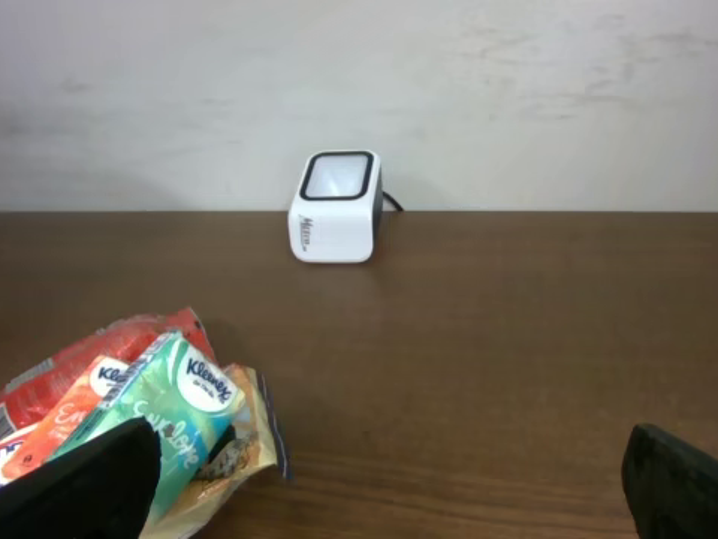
Q1. Depth reading at pixel (38, 268)? Roughly is fine.
A1. Approximately 23 inches

Q2. Would you say pixel (646, 490) lies more than 1.6 inches from where the camera is?
A2. Yes

Q3. Tell me the distance from the camera to pixel (50, 381). Roughly is fine.
A3. Approximately 13 inches

Q4. For this image, determine the depth of pixel (612, 304). Roughly is fine.
A4. Approximately 16 inches

Q5. Depth reading at pixel (471, 402)? Roughly is fine.
A5. Approximately 13 inches

Q6. What depth would a depth sensor at the camera report for pixel (250, 217)? Roughly is fine.
A6. Approximately 26 inches

Q7. How far does pixel (12, 113) lie from the point of view of this shot? Roughly is fine.
A7. Approximately 28 inches

